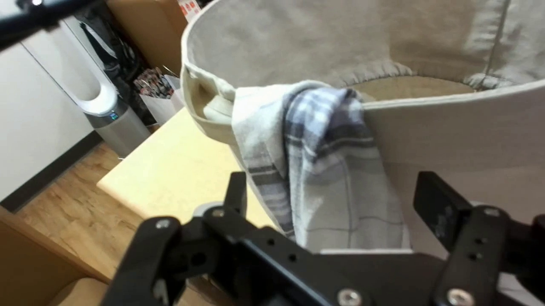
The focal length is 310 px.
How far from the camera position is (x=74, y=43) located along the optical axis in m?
1.419

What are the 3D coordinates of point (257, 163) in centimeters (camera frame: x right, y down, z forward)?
(-1.1, 0.7, 20.9)

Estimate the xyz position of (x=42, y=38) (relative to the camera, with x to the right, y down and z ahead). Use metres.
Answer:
(-1.028, -0.511, 1.389)

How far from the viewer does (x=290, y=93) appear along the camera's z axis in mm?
182

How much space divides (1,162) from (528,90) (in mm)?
1999

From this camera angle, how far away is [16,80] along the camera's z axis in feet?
4.977

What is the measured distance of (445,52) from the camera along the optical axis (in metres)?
0.473

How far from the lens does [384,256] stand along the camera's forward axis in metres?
0.097

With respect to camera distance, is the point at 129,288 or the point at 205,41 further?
the point at 205,41

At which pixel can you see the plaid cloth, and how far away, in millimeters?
(323, 170), 184 millimeters

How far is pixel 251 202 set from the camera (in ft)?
1.914

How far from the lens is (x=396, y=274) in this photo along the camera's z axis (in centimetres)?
8.8

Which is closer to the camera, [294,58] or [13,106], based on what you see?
[294,58]

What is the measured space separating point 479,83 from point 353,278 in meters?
0.500

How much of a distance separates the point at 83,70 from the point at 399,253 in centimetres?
178.8

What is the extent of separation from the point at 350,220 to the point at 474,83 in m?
0.400

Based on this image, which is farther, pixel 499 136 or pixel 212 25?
pixel 212 25

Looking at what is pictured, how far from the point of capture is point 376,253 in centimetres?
9.8
